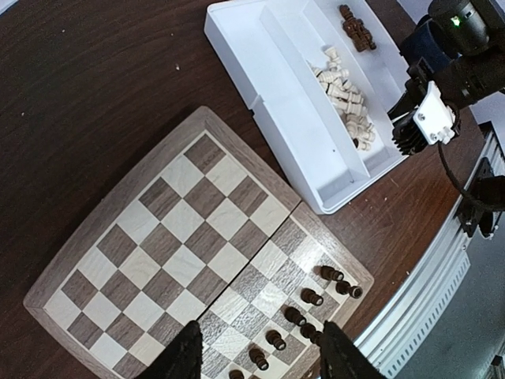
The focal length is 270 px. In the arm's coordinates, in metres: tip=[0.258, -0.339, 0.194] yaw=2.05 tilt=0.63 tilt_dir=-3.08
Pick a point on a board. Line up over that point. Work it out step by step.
Board: at (202, 237)
Going straight down, the gripper lands at: (214, 275)
Error right in the picture ≈ -0.011 m
Error up in the picture ≈ 0.037 m
Picture right, in the arm's axes = (cos(yaw), sin(yaw)) = (cos(2.05), sin(2.05)) = (-0.461, 0.887)
Picture up, in the arm's axes = (-sin(yaw), cos(yaw)) = (-0.887, -0.461)
Move = error right × picture right + error up × picture up = -0.011 × (-0.461, 0.887) + 0.037 × (-0.887, -0.461) = (-0.028, -0.027) m
Target = tip + move = (0.258, -0.339) + (-0.028, -0.027) = (0.230, -0.366) m
Distance to move = √((-0.028)² + (-0.027)²) = 0.039 m
Lined up already (within 0.02 m)? 0.039 ≥ 0.02, so no
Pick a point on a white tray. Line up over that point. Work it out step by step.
White tray: at (263, 39)
Going straight down, the gripper lands at: (214, 275)
Error right in the picture ≈ 0.053 m
Error up in the picture ≈ 0.289 m
Picture right, in the arm's axes = (cos(yaw), sin(yaw)) = (cos(2.05), sin(2.05)) = (-0.461, 0.887)
Picture up, in the arm's axes = (-sin(yaw), cos(yaw)) = (-0.887, -0.461)
Move = error right × picture right + error up × picture up = 0.053 × (-0.461, 0.887) + 0.289 × (-0.887, -0.461) = (-0.281, -0.086) m
Target = tip + move = (0.258, -0.339) + (-0.281, -0.086) = (-0.023, -0.425) m
Distance to move = √((-0.281)² + (-0.086)²) = 0.294 m
Lined up already (within 0.02 m)? 0.294 ≥ 0.02, so no
